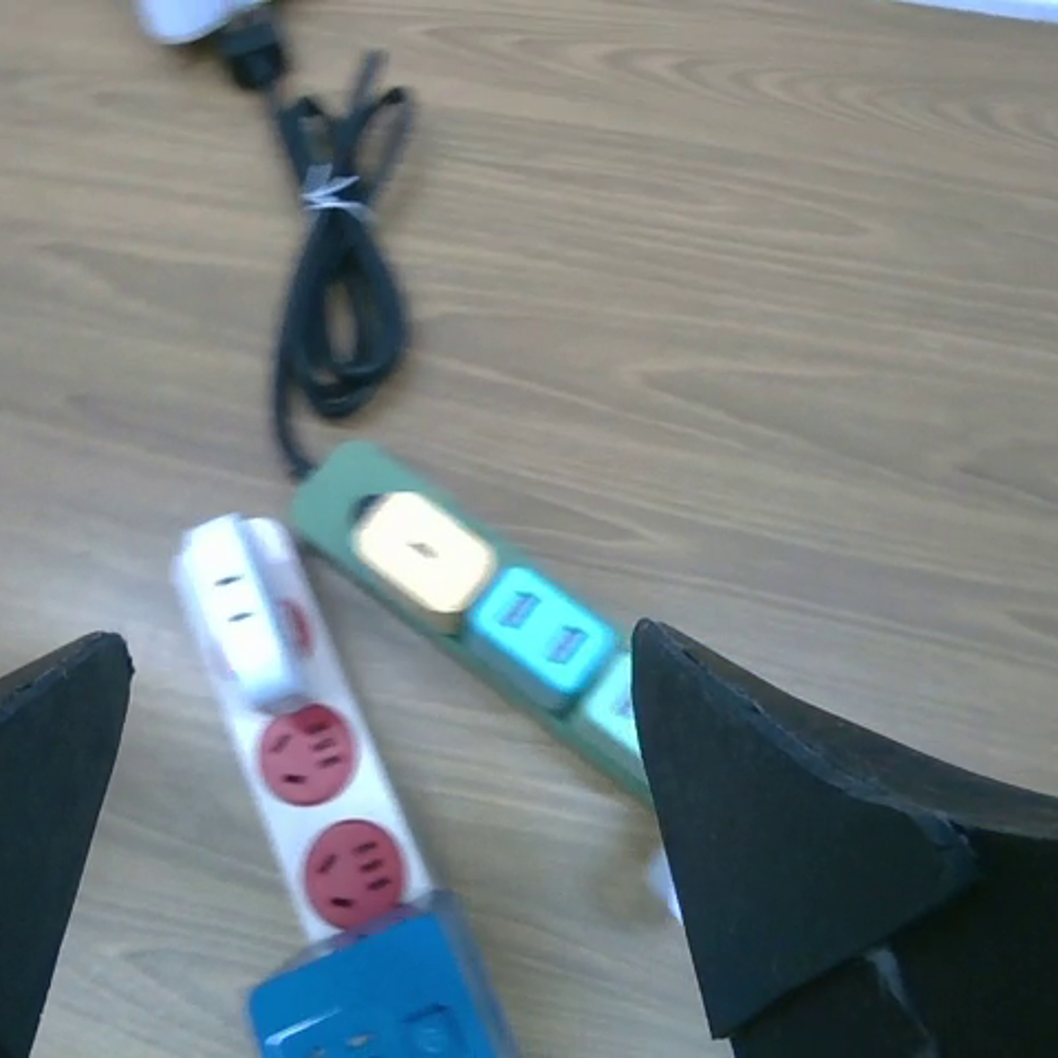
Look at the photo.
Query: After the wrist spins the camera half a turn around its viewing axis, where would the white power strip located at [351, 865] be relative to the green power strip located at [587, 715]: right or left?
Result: right
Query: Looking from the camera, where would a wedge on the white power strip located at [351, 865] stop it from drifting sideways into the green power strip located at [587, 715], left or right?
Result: right
